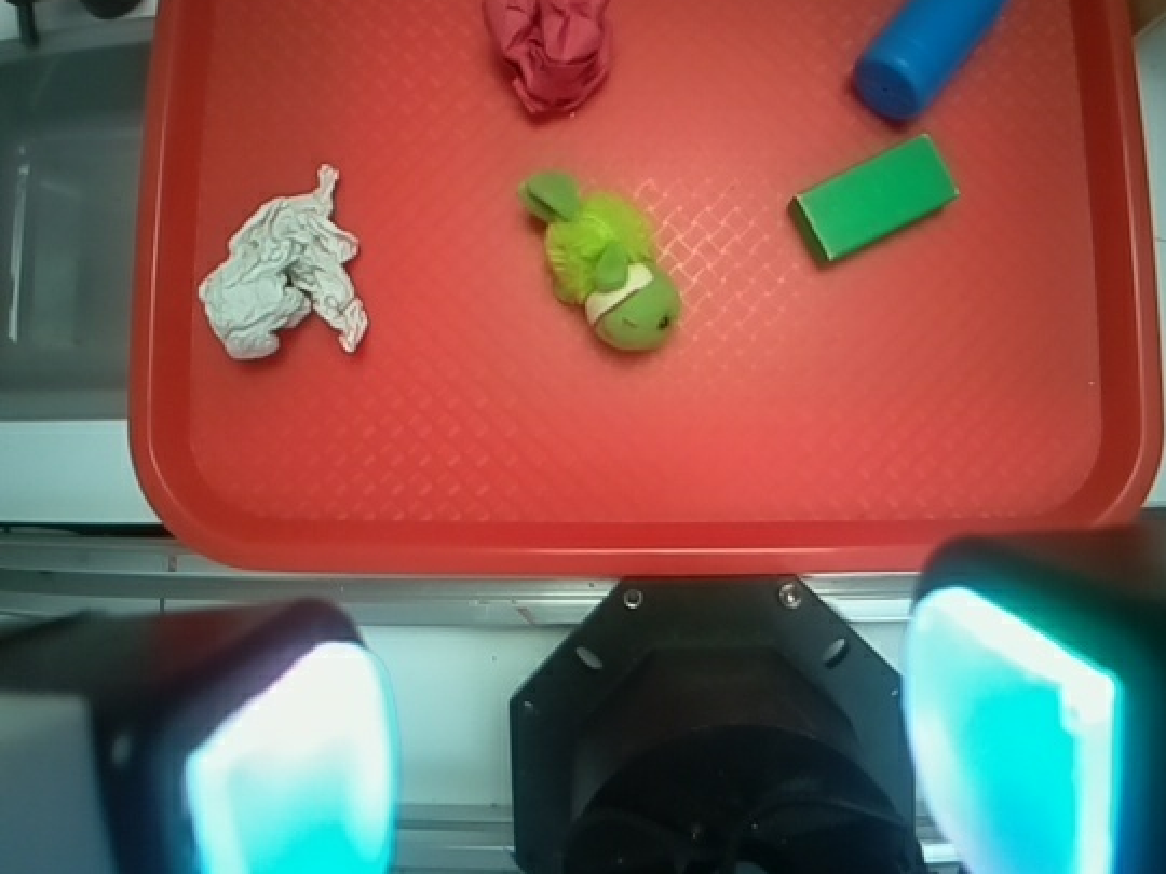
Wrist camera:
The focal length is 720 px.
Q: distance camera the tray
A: Approximately 28 cm
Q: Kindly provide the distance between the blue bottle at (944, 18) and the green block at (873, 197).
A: Approximately 8 cm
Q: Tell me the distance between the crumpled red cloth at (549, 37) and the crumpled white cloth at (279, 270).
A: Approximately 14 cm
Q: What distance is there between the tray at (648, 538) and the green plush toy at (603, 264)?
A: Approximately 11 cm
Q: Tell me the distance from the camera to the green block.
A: Approximately 29 cm
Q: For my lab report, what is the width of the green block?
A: Approximately 3 cm
